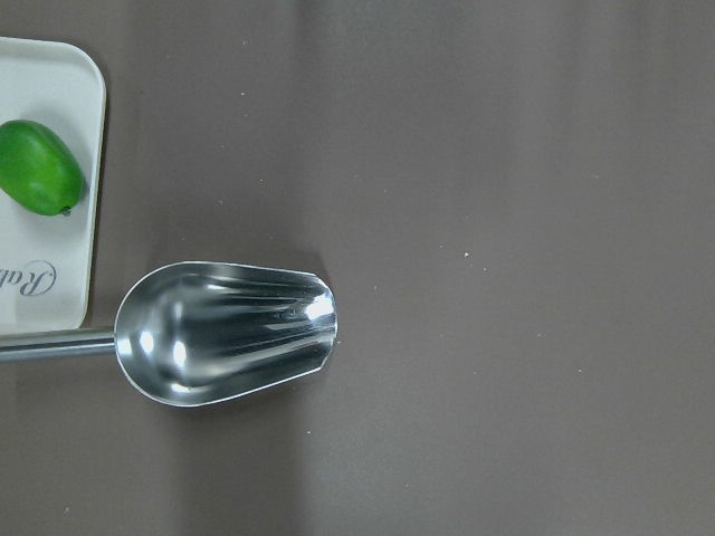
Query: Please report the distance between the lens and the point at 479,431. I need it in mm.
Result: 385 mm
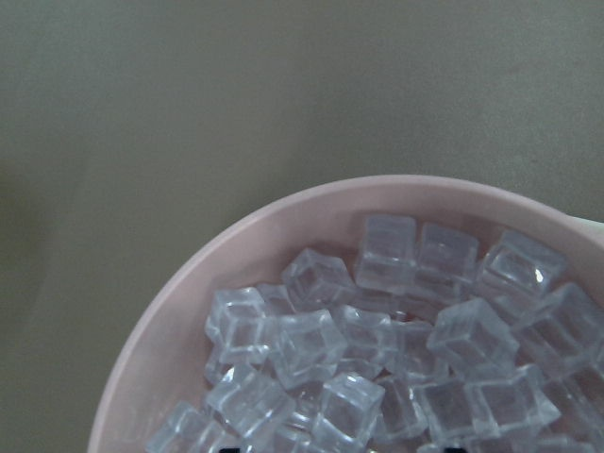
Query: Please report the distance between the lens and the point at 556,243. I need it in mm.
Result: 145 mm
